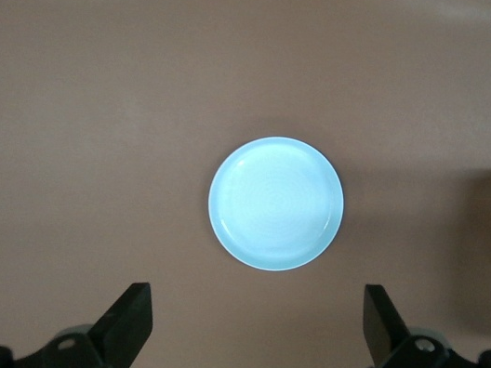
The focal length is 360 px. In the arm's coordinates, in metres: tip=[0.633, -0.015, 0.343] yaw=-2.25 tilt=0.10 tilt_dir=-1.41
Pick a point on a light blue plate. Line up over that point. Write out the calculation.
Light blue plate: at (275, 194)
Spot straight below the gripper: (256, 210)
Error right in the picture ~ 0.027 m
Error up in the picture ~ 0.022 m
Picture right, in the arm's axes = (cos(yaw), sin(yaw)) = (cos(-2.25), sin(-2.25)) = (-0.628, -0.778)
Picture up, in the arm's axes = (-sin(yaw), cos(yaw)) = (0.778, -0.628)
Move = error right * picture right + error up * picture up = 0.027 * (-0.628, -0.778) + 0.022 * (0.778, -0.628) = (0.000, -0.035) m
New position = tip + move = (0.633, -0.015) + (0.000, -0.035) = (0.633, -0.050) m
Distance to move = sqrt(0.000**2 + (-0.035)**2) = 0.035 m
Already lined up (within 0.02 m)? 0.035 >= 0.02, so no
